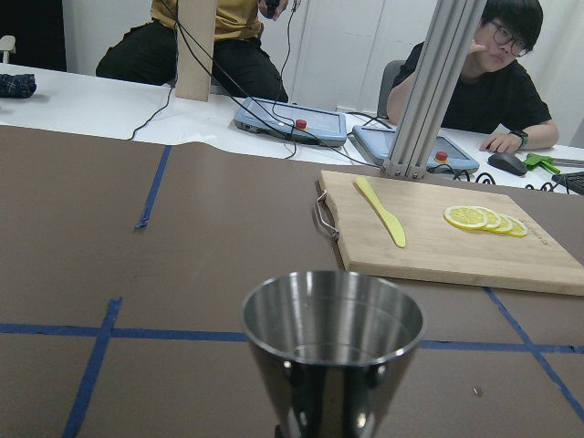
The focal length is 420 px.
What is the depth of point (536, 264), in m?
0.534
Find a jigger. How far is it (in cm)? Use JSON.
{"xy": [335, 335], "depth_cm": 14.5}
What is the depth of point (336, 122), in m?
1.190
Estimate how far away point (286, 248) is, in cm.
49.4
